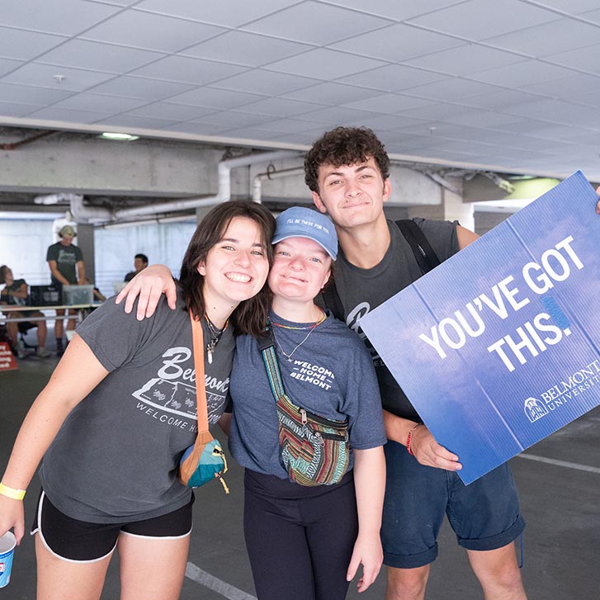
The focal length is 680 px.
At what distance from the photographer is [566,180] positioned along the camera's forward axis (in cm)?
171

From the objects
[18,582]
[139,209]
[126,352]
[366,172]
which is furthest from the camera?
[139,209]

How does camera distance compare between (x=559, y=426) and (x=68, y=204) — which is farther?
(x=68, y=204)

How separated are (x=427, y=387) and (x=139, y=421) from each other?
0.74 m

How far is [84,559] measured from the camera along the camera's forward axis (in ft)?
5.78

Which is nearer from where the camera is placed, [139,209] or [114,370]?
[114,370]

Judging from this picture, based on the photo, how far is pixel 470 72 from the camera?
6.41 metres

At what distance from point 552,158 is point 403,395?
1137 cm

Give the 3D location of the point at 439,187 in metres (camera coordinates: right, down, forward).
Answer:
(3.16, -2.54, 15.45)

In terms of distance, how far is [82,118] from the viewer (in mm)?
8047

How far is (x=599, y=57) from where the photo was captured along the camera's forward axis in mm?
6057

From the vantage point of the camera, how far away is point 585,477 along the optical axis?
4474mm

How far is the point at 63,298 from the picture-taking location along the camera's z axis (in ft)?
35.3

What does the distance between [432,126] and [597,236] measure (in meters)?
7.77

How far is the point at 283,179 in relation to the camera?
13.2 meters

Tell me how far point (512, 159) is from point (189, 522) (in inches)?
461

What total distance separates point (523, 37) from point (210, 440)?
478 cm

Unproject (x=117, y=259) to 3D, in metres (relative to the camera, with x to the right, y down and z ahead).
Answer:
(-6.43, -1.42, 23.87)

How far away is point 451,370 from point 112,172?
32.0 feet

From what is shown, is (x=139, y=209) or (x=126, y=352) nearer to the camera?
(x=126, y=352)

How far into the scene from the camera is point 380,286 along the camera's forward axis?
81.0 inches

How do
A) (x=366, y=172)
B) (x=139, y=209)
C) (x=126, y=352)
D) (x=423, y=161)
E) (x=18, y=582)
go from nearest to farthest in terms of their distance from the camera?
(x=126, y=352) < (x=366, y=172) < (x=18, y=582) < (x=423, y=161) < (x=139, y=209)

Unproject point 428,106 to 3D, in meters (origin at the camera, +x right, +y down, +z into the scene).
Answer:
(1.48, -2.23, 7.84)
